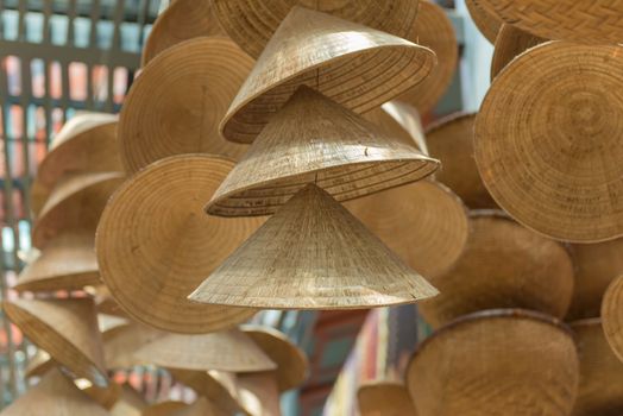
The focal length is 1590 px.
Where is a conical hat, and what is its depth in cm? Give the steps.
Pixel: (313, 263)
Edges: (189, 296), (425, 279)
Size in the image = sqrt((425 - 189)^2 + (296 - 279)^2) = 237 px
Actual size ≈ 40.9 cm
Depth = focal length * actual size / size in the image = 1590 * 40.9 / 237 = 274.4 cm
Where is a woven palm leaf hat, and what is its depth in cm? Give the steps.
Pixel: (170, 243)
Edges: (163, 328), (175, 157)
Size in the image = sqrt((175 - 163)^2 + (328 - 157)^2) = 171 px
Actual size ≈ 37.2 cm
Depth = focal length * actual size / size in the image = 1590 * 37.2 / 171 = 345.9 cm
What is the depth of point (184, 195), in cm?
348.4
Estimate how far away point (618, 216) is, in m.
3.19
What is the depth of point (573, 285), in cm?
403.1
